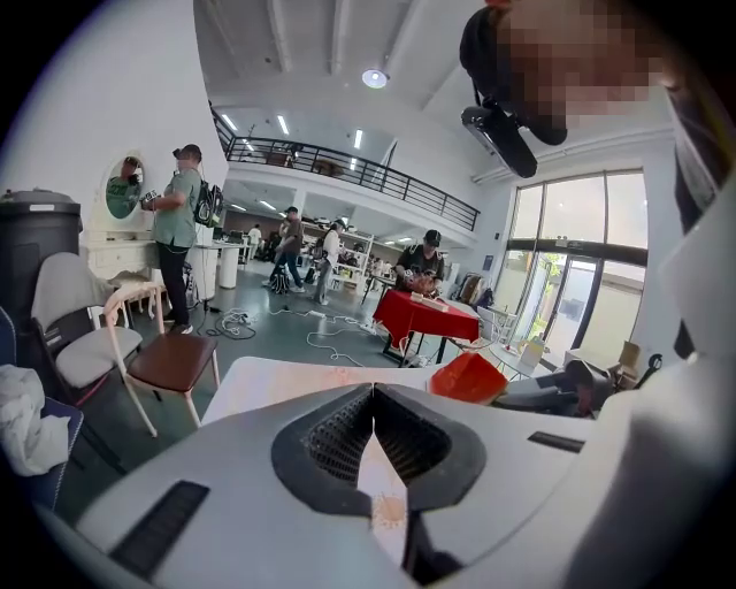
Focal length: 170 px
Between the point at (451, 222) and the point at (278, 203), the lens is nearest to the point at (451, 222).
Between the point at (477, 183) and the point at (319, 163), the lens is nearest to the point at (319, 163).
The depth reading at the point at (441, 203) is 16 ft.
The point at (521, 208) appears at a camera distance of 12 ft.
